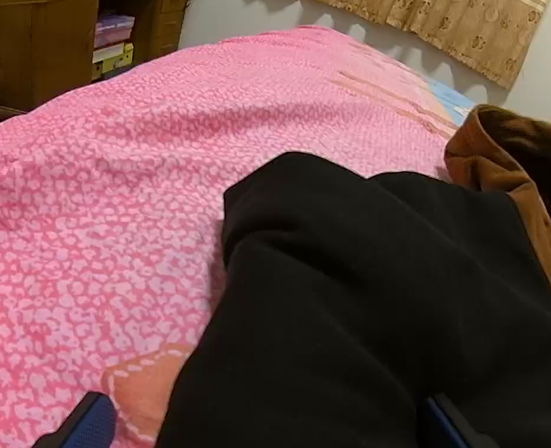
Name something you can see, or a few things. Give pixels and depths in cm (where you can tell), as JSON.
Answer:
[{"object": "pink bedspread", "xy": [9, 247], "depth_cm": 11.8}, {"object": "black hooded sweatshirt", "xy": [362, 340], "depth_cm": 10.1}, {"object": "brown wooden cabinet", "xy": [66, 22], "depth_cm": 96.8}, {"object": "brown-lined hood", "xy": [527, 168]}]

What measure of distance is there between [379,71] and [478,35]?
1273mm

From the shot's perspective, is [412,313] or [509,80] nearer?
[412,313]

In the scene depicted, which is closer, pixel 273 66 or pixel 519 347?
pixel 519 347

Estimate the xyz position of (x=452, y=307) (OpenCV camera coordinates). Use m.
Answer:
(0.061, 0.026, 0.112)

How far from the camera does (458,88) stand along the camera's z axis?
5.412 feet

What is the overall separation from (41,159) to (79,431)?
0.395 ft

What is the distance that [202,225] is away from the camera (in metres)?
0.158

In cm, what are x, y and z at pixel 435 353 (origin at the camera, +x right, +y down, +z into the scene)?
(5.3, 4.0, 10.5)

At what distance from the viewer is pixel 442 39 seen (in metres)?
1.499

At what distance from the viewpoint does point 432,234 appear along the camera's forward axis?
0.130 m

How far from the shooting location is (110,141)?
17.4cm

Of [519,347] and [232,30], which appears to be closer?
[519,347]

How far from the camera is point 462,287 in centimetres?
12.0

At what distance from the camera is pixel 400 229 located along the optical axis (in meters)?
0.125

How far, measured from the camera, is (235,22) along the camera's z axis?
5.762ft

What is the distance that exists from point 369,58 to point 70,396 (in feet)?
2.873
